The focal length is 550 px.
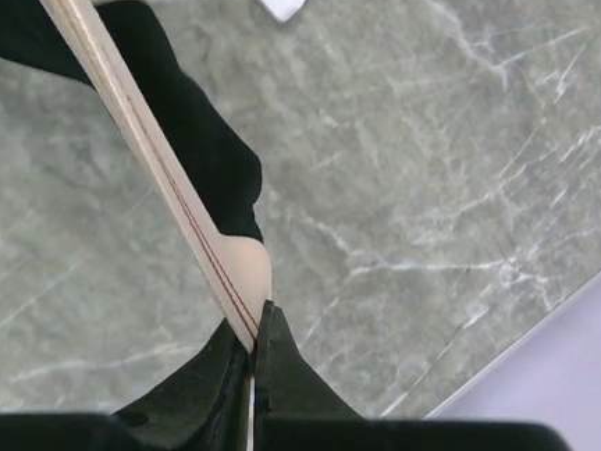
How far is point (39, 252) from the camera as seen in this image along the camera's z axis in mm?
331

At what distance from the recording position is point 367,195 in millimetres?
425

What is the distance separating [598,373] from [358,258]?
290 mm

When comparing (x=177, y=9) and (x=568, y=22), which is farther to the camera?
(x=568, y=22)

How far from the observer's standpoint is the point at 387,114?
414 mm

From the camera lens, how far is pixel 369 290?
449 millimetres

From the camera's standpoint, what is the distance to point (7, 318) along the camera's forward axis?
0.332m

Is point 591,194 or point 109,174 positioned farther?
point 591,194

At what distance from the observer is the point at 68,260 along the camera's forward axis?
340mm

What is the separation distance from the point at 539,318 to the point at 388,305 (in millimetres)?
188

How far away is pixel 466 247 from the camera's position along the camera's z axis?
0.483m

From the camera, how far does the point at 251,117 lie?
36.9 cm

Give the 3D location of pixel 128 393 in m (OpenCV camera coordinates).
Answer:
(-0.123, 0.120, 0.380)

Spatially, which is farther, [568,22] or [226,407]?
[568,22]

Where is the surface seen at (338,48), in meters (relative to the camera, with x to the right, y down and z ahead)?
(0.026, -0.122, 0.383)

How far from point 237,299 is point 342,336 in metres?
0.331

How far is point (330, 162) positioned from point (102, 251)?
17.2 cm
